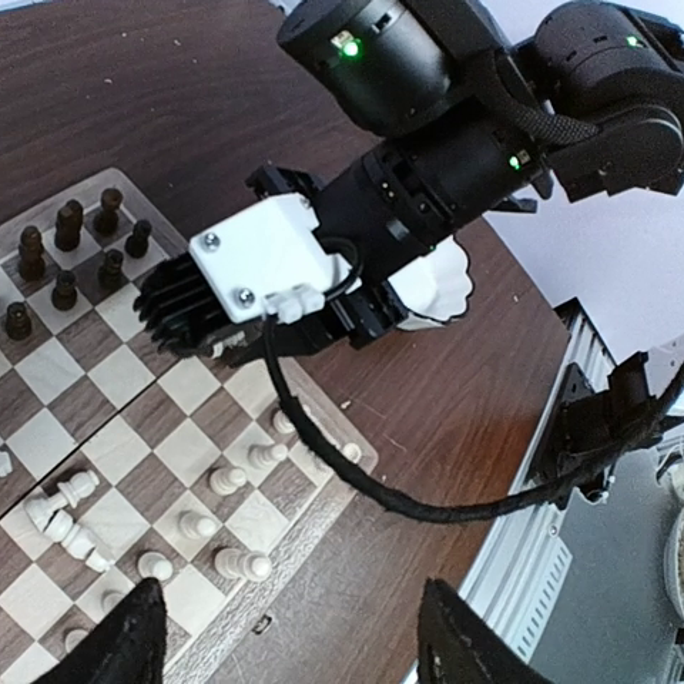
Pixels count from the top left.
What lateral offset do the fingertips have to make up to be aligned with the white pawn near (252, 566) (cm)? left: 2.3 cm
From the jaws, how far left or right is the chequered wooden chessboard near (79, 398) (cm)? left: 12.0 cm
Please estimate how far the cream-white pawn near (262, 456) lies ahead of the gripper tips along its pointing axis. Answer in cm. roughly 16.9 cm
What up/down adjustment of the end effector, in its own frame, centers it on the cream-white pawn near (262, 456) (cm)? down: 8.5 cm
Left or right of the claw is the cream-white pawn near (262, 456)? left
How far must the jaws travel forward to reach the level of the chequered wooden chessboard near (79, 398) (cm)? roughly 15.4 cm
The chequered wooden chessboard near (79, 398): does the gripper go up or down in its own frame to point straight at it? down
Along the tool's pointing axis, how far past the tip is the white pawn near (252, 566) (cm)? roughly 11.8 cm
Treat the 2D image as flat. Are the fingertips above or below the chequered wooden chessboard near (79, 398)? below
